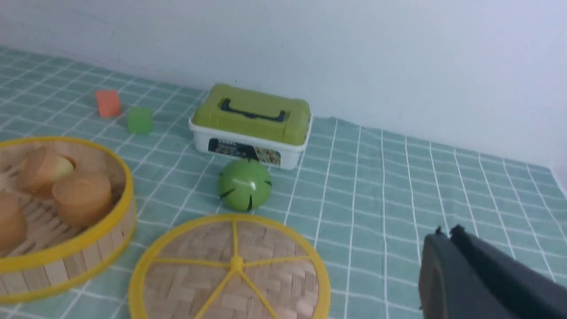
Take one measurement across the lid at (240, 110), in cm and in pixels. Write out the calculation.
Actual size ≈ 16.5 cm
Opposite edges: (203, 103), (308, 124)
Size in pixels = √((308 − 203)² + (124 − 103)²) = 107 px
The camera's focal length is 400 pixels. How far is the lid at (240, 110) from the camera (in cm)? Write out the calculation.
Distance from the camera = focal length × actual size ÷ size in pixels = 400 × 16.5 ÷ 107 = 61.7 cm
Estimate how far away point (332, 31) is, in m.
0.688
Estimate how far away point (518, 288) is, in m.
0.086
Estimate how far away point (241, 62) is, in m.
0.756
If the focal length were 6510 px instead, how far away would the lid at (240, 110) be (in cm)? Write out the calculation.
Distance from the camera = focal length × actual size ÷ size in pixels = 6510 × 16.5 ÷ 107 = 1003.9 cm
